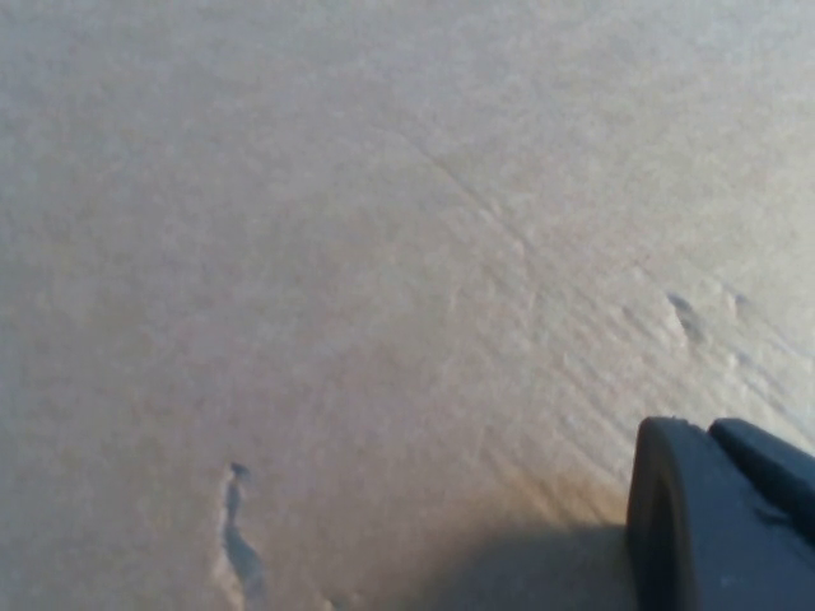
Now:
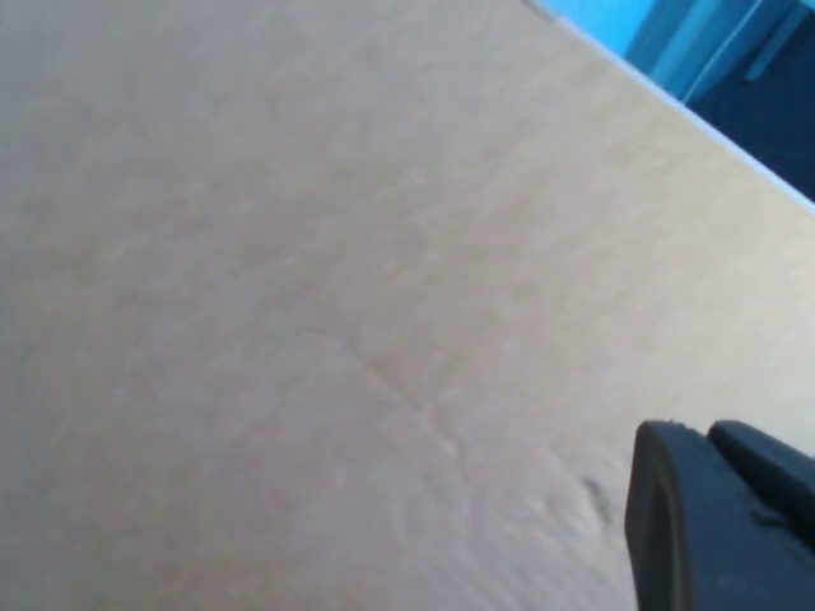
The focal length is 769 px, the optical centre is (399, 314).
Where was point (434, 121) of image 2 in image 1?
[703, 59]
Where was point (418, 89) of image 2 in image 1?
[681, 27]
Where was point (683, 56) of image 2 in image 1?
out of view
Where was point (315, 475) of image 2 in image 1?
[614, 427]
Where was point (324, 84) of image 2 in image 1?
[579, 18]
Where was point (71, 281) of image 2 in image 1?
[338, 200]
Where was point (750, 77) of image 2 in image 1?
out of view
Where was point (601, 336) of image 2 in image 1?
out of view
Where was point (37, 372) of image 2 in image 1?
[309, 288]
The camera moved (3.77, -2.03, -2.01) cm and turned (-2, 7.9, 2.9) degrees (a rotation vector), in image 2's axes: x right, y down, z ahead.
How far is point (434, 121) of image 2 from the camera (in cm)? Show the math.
In image 1: (703, 59)
Lens distortion: small
Corrected for the turn = (703, 59) rotated by (2, -7.9, -2.9) degrees = (576, 28)
Disparity in x = 576 - 434 = 142 px
Pixels from centre = 576 - 399 = 177 px
Depth = (focal length * move right - pixels from centre * move ahead) / disparity = (769 * 3.77 - 177 * (-2.01)) / 142 = (2899.13 - (-355.77)) / 142 = 3254.9 / 142 = 22.9 cm
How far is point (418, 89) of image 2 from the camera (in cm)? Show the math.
In image 1: (681, 27)
Lens distortion: small
Corrected for the turn = (681, 27) rotated by (2, -7.9, -2.9) degrees = (554, -3)
Disparity in x = 554 - 418 = 136 px
Pixels from centre = 554 - 399 = 155 px
Depth = (focal length * move right - pixels from centre * move ahead) / disparity = (769 * 3.77 - 155 * (-2.01)) / 136 = (2899.13 - (-311.55)) / 136 = 3210.68 / 136 = 23.6 cm
